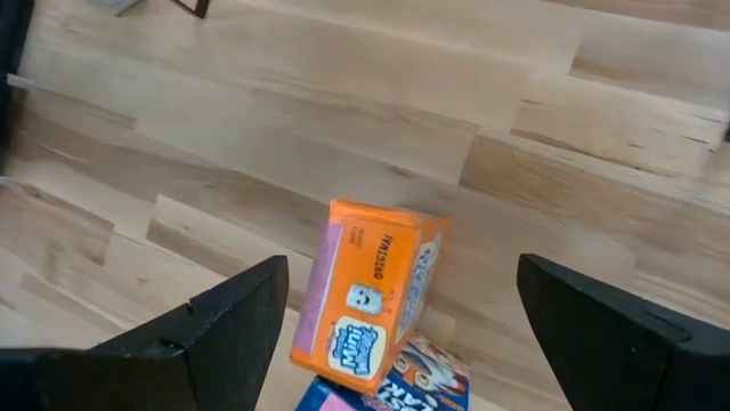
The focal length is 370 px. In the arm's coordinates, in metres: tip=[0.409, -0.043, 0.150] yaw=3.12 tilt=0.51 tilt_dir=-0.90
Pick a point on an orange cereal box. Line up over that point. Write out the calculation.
Orange cereal box: pixel (367, 293)
Where the gripper would land: (463, 239)
Gap right in the picture ≈ -0.024 m
Gap up in the picture ≈ -0.016 m
Picture right, in the arm's axes = (cos(yaw), sin(yaw)) = (cos(3.12), sin(3.12)) = (-1.000, 0.022)
Picture up, in the arm's axes = (-sin(yaw), cos(yaw)) = (-0.022, -1.000)
Move = gap right * picture right + gap up * picture up = -0.024 * (-1.000, 0.022) + (-0.016) * (-0.022, -1.000) = (0.024, 0.015) m
New position = tip + move = (0.409, -0.043) + (0.024, 0.015) = (0.433, -0.028) m
Distance to move = sqrt(0.024^2 + 0.015^2) = 0.028 m
Lined up before the move (within 0.02 m)? 0.028 >= 0.02, so no
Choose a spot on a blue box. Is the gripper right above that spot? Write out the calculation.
Blue box: pixel (392, 393)
Where the gripper would land: (463, 239)
Gap right in the picture ≈ -0.024 m
Gap up in the picture ≈ -0.069 m
Picture right, in the arm's axes = (cos(yaw), sin(yaw)) = (cos(3.12), sin(3.12)) = (-1.000, 0.022)
Picture up, in the arm's axes = (-sin(yaw), cos(yaw)) = (-0.022, -1.000)
Move = gap right * picture right + gap up * picture up = -0.024 * (-1.000, 0.022) + (-0.069) * (-0.022, -1.000) = (0.026, 0.068) m
New position = tip + move = (0.409, -0.043) + (0.026, 0.068) = (0.435, 0.025) m
Distance to move = sqrt(0.026^2 + 0.068^2) = 0.073 m
Lined up (within 0.02 m)? 0.073 >= 0.02, so no
